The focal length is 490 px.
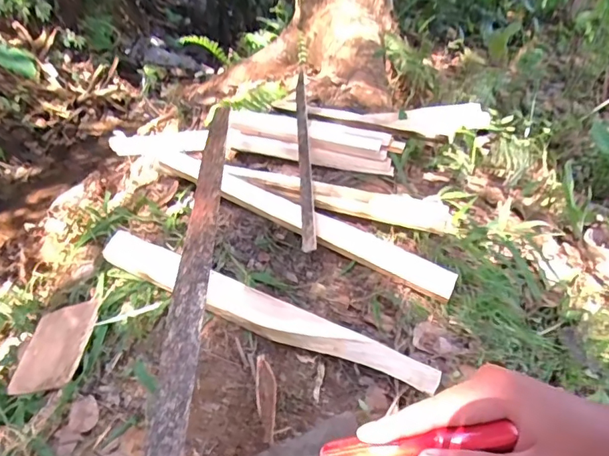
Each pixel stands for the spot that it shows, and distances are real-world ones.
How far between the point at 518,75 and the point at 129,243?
7.379 feet

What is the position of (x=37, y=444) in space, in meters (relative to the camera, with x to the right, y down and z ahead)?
(-0.430, 0.349, 0.784)

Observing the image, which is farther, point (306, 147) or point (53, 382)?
point (306, 147)

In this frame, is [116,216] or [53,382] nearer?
[53,382]

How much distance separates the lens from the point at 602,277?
1.151 meters

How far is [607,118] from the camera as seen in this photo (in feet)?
6.972

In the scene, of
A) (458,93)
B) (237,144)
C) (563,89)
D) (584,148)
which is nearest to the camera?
(237,144)

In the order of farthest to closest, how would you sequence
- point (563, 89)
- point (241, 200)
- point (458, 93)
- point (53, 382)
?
point (563, 89)
point (458, 93)
point (241, 200)
point (53, 382)

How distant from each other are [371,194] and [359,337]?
32.4cm

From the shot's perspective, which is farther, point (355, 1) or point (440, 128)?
point (355, 1)

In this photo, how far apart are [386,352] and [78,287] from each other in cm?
69.8

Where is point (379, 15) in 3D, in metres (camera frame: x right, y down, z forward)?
(0.283, -0.797, 1.830)

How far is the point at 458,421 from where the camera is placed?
0.312 m

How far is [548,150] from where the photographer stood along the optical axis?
1699 mm

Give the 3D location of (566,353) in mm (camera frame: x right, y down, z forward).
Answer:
(470, 225, 875)

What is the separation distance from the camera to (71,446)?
2.565ft

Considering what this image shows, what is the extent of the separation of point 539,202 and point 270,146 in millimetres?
822

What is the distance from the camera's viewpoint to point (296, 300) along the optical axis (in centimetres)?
92.5

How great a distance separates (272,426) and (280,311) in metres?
0.187

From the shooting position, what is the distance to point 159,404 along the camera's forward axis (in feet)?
1.789

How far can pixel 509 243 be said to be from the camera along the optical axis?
1039mm

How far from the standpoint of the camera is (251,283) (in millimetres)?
942

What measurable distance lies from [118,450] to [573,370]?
784 mm
